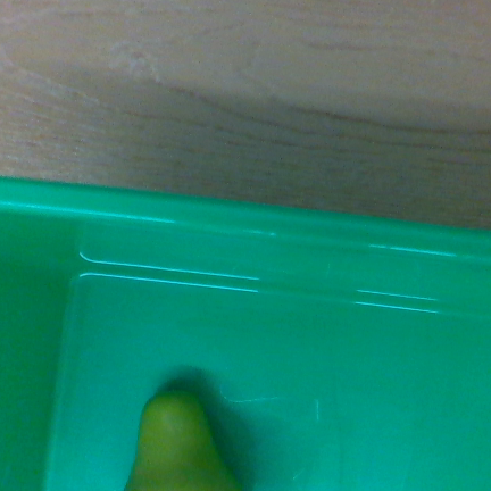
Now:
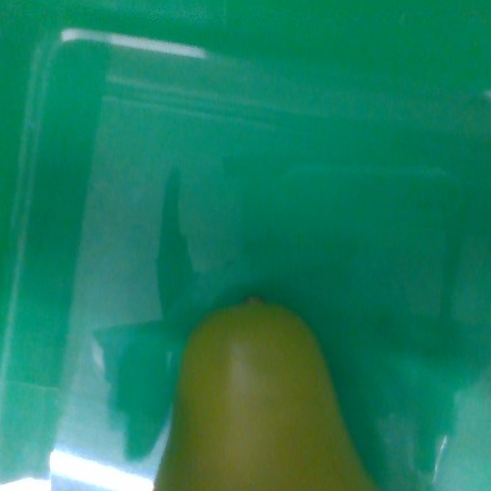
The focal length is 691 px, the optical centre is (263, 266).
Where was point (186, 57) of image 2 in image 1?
[139, 281]
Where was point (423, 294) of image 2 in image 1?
[253, 383]
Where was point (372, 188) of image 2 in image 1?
[227, 335]
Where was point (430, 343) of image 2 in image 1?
[258, 406]
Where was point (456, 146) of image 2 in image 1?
[263, 314]
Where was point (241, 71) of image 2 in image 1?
[164, 286]
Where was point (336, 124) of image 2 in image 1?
[209, 307]
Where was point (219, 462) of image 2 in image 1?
[157, 460]
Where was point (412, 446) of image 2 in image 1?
[253, 456]
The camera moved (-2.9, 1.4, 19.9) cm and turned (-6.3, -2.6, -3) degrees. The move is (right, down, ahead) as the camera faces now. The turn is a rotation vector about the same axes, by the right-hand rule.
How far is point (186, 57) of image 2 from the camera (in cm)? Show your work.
In image 1: (139, 281)
Lens distortion: small
Without the rotation = (139, 281) rotated by (6.3, 2.6, 3) degrees = (172, 199)
Disparity in y = 199 - 57 = 142 px
Pixels from centre = 199 - 266 = -67 px
Depth = (focal length * move down - pixels from centre * move ahead) / disparity = (691 * 1.4 - (-67) * 19.9) / 142 = (967.4 - (-1333.3)) / 142 = 2300.7 / 142 = 16.2 cm
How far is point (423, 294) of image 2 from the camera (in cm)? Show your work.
In image 1: (253, 383)
Lens distortion: small
Without the rotation = (253, 383) rotated by (6.3, 2.6, 3) degrees = (280, 306)
Disparity in x = 280 - 423 = -143 px
Pixels from centre = 280 - 263 = 17 px
Depth = (focal length * move right - pixels from centre * move ahead) / disparity = (691 * (-2.9) - 17 * 19.9) / (-143) = (-2003.9 - 338.3) / (-143) = -2342.2 / (-143) = 16.4 cm
